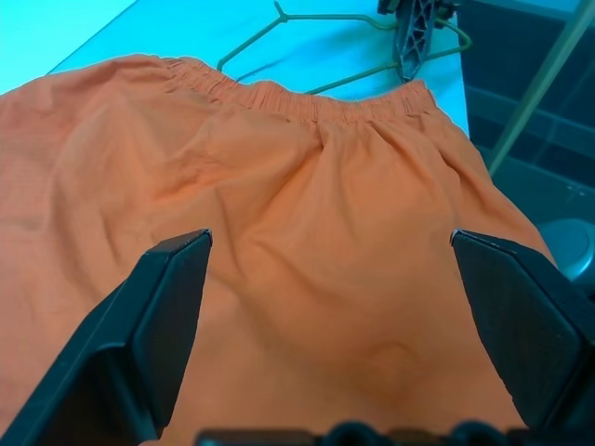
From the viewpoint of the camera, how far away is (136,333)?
2.42 inches

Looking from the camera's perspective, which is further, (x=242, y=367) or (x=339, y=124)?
(x=339, y=124)

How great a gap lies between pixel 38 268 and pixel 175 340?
0.183 m

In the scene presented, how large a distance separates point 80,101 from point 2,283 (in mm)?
154

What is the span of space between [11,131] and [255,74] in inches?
8.06

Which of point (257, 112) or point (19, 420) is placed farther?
point (257, 112)

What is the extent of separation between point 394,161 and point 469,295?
0.519 feet

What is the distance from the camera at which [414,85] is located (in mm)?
287

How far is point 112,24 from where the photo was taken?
42.1 centimetres

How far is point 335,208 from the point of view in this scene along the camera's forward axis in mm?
223

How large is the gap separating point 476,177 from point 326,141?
0.100m

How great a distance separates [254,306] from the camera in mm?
198

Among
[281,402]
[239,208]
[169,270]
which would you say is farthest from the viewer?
[239,208]

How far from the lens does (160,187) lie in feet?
0.782

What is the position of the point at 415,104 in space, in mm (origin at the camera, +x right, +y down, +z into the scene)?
(89, -91, 279)

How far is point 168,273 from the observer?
7.4 centimetres

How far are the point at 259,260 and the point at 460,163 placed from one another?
146mm

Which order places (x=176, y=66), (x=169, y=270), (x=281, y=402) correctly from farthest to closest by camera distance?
(x=176, y=66), (x=281, y=402), (x=169, y=270)

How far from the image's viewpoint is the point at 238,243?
0.222m

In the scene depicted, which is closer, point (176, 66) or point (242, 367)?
point (242, 367)

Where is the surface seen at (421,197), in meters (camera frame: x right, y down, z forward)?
(0.076, -0.017, 0.227)

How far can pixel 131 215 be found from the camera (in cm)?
23.3

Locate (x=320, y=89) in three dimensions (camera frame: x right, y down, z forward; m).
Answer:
(0.020, -0.121, 0.330)
